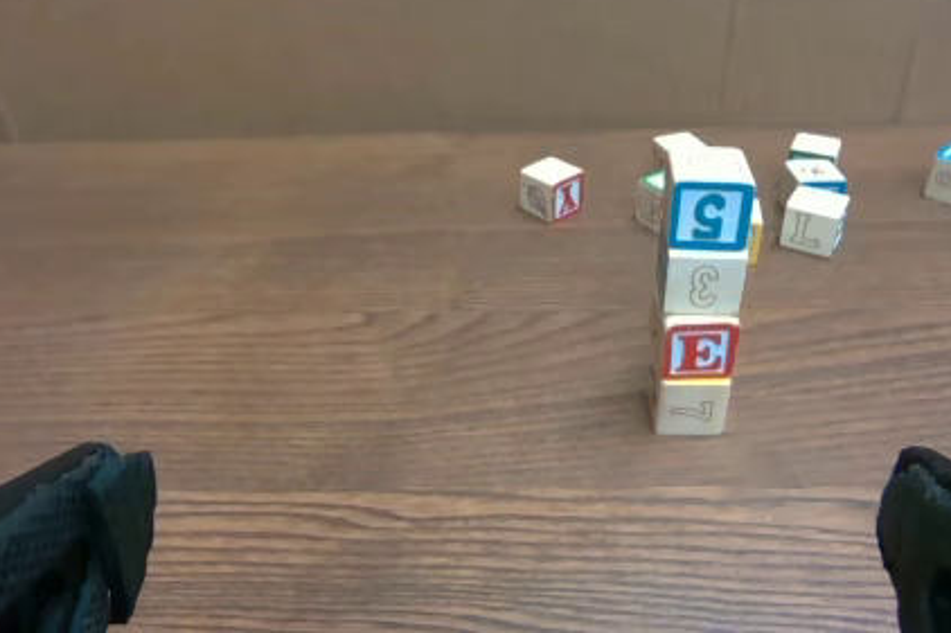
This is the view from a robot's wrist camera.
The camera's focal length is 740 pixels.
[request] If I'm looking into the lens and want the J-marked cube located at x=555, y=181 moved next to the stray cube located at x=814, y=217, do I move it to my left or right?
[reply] left
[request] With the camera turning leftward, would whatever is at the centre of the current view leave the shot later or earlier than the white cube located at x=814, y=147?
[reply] later
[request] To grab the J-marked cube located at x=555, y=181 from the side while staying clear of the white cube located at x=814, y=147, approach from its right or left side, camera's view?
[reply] left
